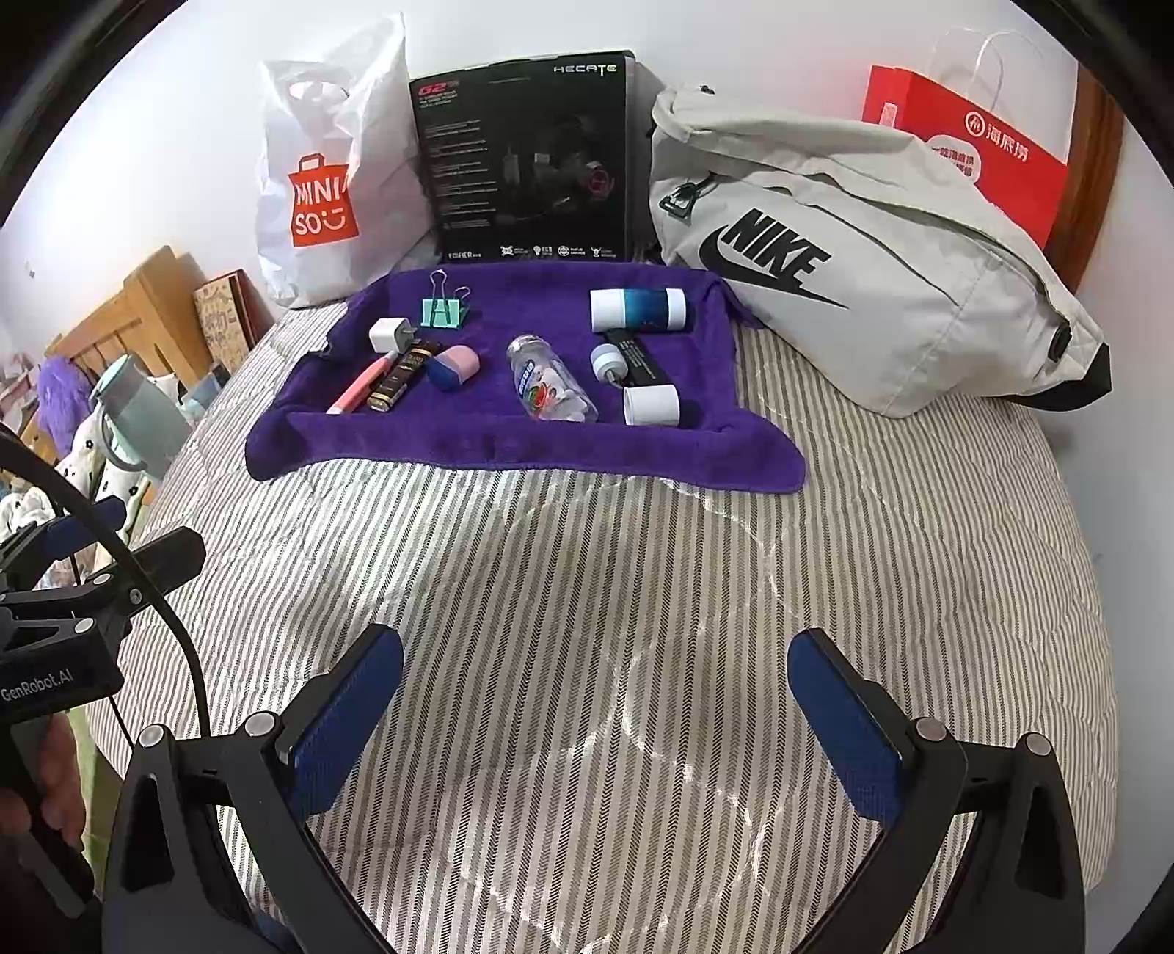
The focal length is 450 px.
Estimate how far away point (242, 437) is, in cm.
32.7
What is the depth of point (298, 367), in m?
0.305
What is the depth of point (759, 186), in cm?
29.7
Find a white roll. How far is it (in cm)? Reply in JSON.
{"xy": [646, 405], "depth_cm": 27.4}
